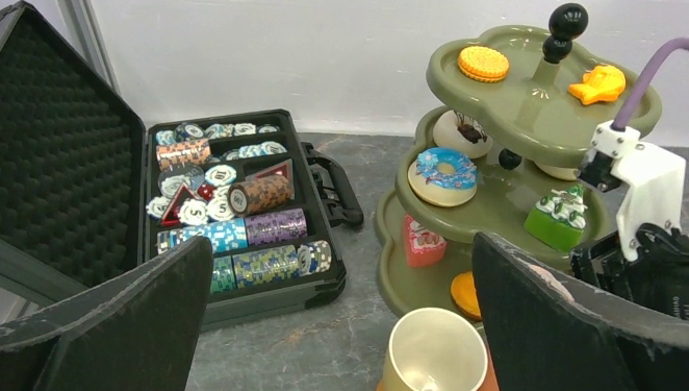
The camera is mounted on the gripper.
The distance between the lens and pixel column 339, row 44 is 68.0cm.
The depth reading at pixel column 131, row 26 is 66.2cm.
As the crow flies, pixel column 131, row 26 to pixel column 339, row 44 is 31.0cm.
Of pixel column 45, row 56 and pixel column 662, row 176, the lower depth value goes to pixel column 662, row 176.
